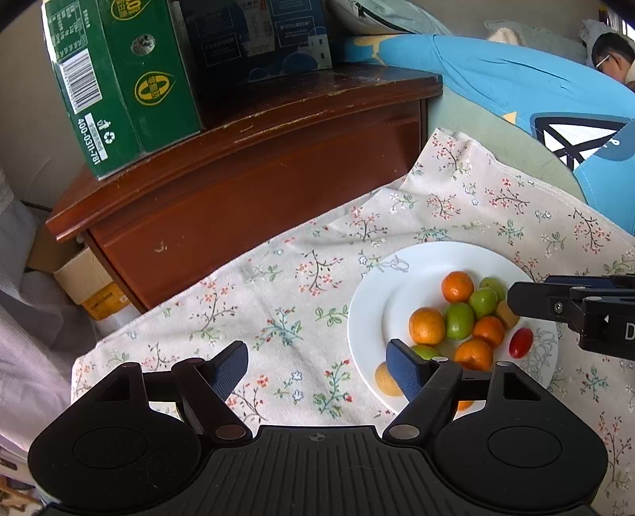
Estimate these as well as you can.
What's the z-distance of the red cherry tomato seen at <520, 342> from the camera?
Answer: Roughly 8.1 inches.
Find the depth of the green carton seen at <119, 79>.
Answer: Roughly 6.4 inches.
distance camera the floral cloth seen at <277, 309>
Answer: Looks like 11.7 inches.
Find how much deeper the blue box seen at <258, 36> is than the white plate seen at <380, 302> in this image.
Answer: Approximately 3.7 inches.
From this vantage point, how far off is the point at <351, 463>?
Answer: The depth is 1.9 inches.
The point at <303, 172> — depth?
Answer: Approximately 12.7 inches.
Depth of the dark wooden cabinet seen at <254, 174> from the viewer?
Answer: 11.5 inches from the camera.
